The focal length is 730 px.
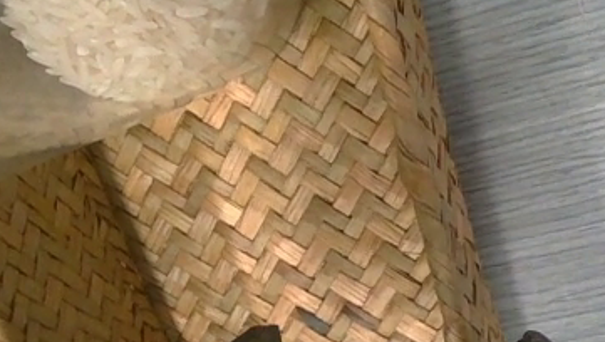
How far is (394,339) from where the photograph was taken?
0.21 metres

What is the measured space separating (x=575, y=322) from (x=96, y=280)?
133mm

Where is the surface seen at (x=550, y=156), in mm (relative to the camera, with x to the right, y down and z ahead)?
(65, -4, 186)

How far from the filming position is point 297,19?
0.20 m

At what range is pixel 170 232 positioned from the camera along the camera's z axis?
22.0 cm

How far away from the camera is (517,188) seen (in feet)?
0.62

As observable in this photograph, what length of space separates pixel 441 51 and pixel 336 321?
8.3 cm

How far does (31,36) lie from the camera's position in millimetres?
171

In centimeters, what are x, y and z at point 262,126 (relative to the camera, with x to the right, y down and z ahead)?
(-1.0, -1.2, 20.5)

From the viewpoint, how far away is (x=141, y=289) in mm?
222

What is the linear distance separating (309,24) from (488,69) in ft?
0.16

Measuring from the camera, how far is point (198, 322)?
0.23 m

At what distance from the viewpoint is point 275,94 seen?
0.20 meters

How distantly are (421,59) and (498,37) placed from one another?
0.03m

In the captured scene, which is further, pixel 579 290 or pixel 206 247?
pixel 206 247

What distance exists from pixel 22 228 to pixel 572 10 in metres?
0.14

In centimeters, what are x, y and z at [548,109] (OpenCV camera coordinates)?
(6.4, -1.6, 18.4)

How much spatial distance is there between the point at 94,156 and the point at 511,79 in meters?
0.12

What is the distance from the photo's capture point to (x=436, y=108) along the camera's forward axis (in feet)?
0.56

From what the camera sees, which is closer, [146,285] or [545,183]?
[545,183]
